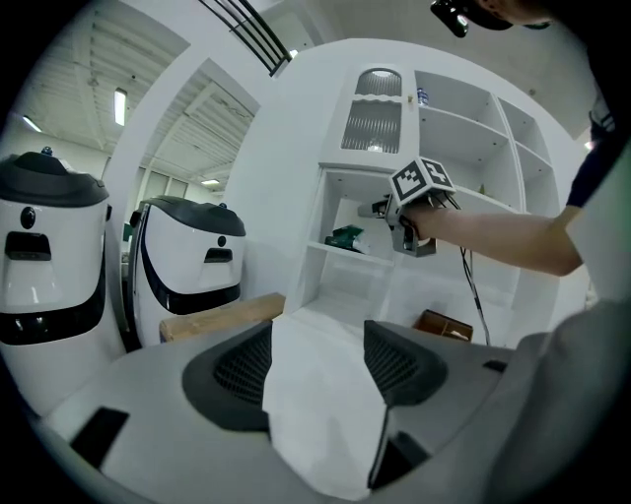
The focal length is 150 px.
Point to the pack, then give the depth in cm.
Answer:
[346,237], 43.7 cm

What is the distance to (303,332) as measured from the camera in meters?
0.38

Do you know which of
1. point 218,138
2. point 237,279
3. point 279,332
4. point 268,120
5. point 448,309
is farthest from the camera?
point 218,138

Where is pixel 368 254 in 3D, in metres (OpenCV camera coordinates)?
(0.144, 0.008, 0.413)

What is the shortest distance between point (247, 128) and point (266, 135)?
1351 mm

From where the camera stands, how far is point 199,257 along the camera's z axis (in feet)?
1.78

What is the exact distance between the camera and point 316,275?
1.930 feet

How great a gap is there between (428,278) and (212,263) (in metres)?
0.97

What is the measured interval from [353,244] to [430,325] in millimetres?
416

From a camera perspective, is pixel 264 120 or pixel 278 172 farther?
pixel 264 120

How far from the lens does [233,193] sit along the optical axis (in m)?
1.13

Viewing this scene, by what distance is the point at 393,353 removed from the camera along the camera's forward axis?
0.06m

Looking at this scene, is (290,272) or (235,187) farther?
(235,187)

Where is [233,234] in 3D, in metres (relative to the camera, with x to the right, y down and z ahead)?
(-0.440, -0.087, 0.710)

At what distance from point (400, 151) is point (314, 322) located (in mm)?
587

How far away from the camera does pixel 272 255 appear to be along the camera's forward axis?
35.29 inches

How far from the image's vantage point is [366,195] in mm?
538

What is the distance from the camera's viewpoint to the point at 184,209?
489 mm
